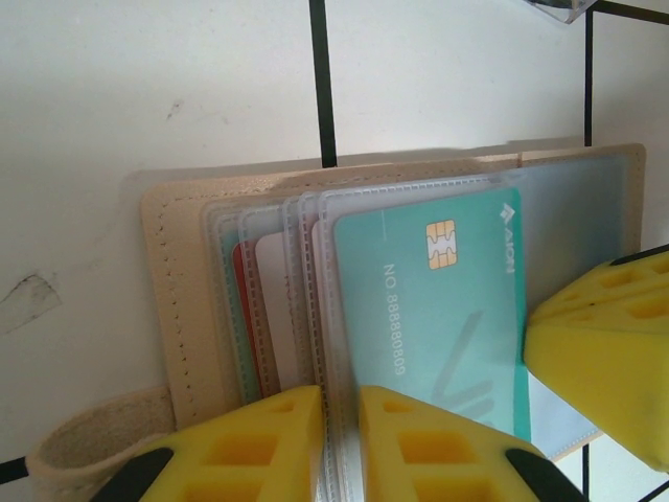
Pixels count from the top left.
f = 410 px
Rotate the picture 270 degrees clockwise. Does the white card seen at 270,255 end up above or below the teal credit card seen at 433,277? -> Below.
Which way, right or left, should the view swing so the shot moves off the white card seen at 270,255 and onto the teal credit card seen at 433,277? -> Right.
